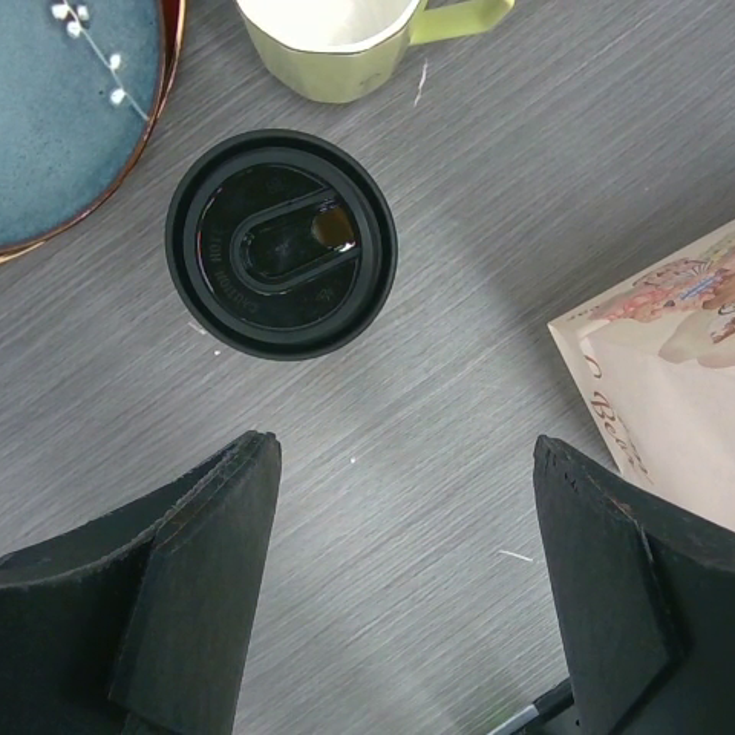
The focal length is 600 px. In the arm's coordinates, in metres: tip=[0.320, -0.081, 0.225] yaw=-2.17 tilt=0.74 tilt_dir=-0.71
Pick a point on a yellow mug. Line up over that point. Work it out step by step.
Yellow mug: at (333, 49)
Spot straight below the gripper: (372, 352)
Offset right in the picture: about -0.017 m
Offset up in the picture: about 0.126 m
Picture right, in the arm's axes = (cos(yaw), sin(yaw)) = (cos(-2.17), sin(-2.17)) = (-0.564, -0.826)
Picture up, in the arm's axes = (-sin(yaw), cos(yaw)) = (0.826, -0.564)
Move = offset right * picture right + offset up * picture up = -0.017 * (-0.564, -0.826) + 0.126 * (0.826, -0.564) = (0.114, -0.057) m
Goal = tip + move = (0.320, -0.081) + (0.114, -0.057) = (0.434, -0.138) m
Length of the move = sqrt(0.114^2 + (-0.057)^2) = 0.127 m
Already lined up (within 0.02 m)? 0.127 >= 0.02, so no
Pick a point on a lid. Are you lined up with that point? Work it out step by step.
Lid: at (282, 236)
Spot straight below the gripper: (372, 352)
Offset right in the picture: about -0.037 m
Offset up in the picture: about 0.057 m
Picture right, in the arm's axes = (cos(yaw), sin(yaw)) = (cos(-2.17), sin(-2.17)) = (-0.564, -0.826)
Picture up, in the arm's axes = (-sin(yaw), cos(yaw)) = (0.826, -0.564)
Move = offset right * picture right + offset up * picture up = -0.037 * (-0.564, -0.826) + 0.057 * (0.826, -0.564) = (0.068, -0.002) m
Goal = tip + move = (0.320, -0.081) + (0.068, -0.002) = (0.388, -0.083) m
Length of the move = sqrt(0.068^2 + (-0.002)^2) = 0.068 m
Lined up (within 0.02 m)? 0.068 >= 0.02, so no
